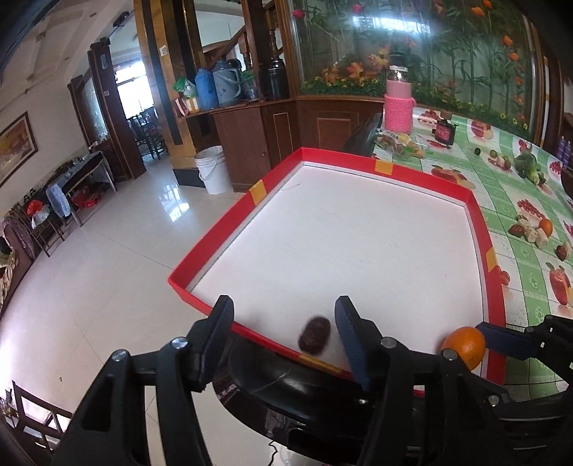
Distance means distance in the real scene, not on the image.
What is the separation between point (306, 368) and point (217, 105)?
1700mm

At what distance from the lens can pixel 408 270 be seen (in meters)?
0.17

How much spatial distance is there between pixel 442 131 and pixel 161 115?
7.276ft

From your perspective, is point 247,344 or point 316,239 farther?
point 316,239

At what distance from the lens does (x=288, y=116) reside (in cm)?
132.3

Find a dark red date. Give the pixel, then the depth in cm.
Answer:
(314,334), 14.3 cm

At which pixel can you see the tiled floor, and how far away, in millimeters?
(100,287), 1227 millimeters

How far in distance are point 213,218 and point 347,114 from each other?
1.20 m

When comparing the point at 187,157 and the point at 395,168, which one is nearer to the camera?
the point at 395,168

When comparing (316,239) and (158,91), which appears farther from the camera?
(158,91)

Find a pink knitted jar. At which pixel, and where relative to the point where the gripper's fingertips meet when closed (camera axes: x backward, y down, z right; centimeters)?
(398,108), offset (-28.6, -36.4, 28.1)

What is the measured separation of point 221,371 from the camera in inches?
5.80

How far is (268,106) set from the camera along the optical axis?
1245 mm

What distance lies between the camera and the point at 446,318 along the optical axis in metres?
0.13

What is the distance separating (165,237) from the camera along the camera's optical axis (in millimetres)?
1532

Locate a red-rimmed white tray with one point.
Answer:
[476,215]

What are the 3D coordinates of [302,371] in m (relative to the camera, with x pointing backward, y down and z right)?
(-0.126, 0.084, 0.012)

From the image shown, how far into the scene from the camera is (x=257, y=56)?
1.10m

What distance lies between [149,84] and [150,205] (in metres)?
1.26

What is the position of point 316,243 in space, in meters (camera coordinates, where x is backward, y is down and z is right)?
(-0.204, 0.001, 0.030)

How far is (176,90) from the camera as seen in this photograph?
131.4 cm
